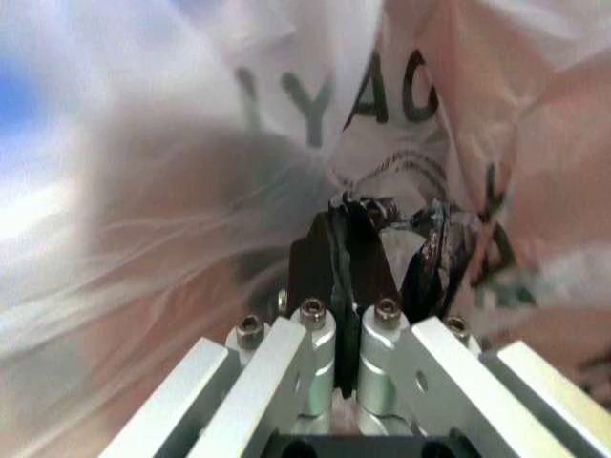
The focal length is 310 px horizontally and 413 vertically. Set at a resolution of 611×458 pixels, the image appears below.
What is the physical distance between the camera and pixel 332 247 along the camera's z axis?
11.6cm

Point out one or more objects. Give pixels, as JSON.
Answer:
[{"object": "bag", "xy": [192, 143]}]
